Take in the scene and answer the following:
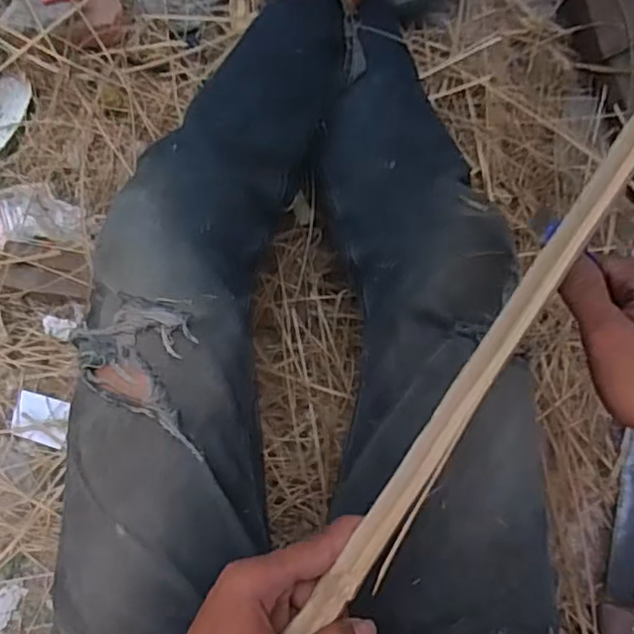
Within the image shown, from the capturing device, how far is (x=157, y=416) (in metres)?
0.425

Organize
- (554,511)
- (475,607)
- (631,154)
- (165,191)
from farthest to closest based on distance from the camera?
1. (554,511)
2. (165,191)
3. (475,607)
4. (631,154)

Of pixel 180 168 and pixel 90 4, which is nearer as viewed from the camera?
pixel 180 168

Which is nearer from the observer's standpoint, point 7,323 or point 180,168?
point 180,168

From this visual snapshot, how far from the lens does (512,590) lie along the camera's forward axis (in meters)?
0.441

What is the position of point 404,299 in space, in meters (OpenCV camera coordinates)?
(0.066, -0.010, 0.532)

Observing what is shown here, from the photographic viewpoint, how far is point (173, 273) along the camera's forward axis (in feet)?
1.486

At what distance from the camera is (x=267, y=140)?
0.546m

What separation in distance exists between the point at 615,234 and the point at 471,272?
0.295m

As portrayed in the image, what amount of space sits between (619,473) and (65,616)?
58.5 centimetres

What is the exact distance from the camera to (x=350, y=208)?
63.3 centimetres

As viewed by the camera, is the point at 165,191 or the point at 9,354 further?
the point at 9,354

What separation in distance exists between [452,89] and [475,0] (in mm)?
122

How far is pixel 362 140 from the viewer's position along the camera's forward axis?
64.5cm

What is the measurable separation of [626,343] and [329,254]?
412 millimetres

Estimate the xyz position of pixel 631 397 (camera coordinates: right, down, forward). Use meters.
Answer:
(0.165, 0.046, 0.364)

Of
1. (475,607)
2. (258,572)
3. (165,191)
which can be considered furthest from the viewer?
(165,191)

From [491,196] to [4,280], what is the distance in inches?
21.63

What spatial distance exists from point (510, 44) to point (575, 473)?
0.491 meters

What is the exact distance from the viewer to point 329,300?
2.378 ft

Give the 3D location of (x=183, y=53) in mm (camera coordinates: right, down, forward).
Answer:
(-160, -297, 793)

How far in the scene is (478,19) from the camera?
82.1cm

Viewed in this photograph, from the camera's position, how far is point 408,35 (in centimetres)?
82.7
